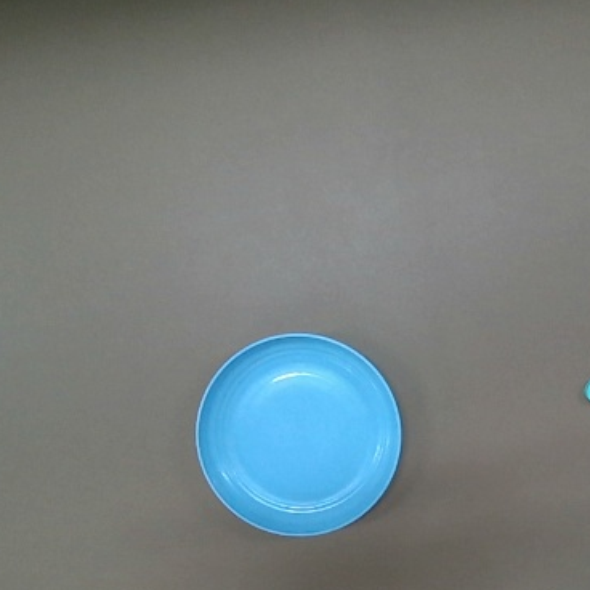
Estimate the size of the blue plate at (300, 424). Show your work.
Actual size ≈ 19.5 cm
Edges: (198, 434), (400, 434)
Size in the image = 400 - 198 = 202 px
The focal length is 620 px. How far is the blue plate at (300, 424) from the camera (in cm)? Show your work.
Depth = focal length · actual size / size in the image = 620 · 19.5 / 202 = 59.9 cm
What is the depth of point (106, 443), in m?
0.619
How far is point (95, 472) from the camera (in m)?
0.621
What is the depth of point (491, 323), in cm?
61.8
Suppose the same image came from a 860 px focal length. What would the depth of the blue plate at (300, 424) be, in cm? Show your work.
Depth = focal length · actual size / size in the image = 860 · 19.5 / 202 = 83.0 cm
